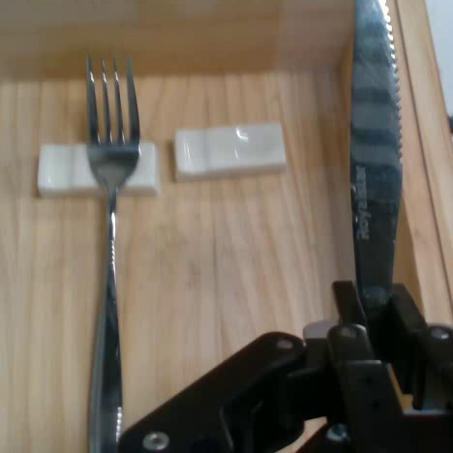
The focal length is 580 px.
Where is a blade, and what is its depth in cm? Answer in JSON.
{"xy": [376, 128], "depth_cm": 16.3}
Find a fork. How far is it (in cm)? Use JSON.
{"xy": [113, 158], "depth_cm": 38.4}
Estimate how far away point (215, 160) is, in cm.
39.6
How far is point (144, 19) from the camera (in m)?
0.375
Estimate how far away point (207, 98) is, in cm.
42.5
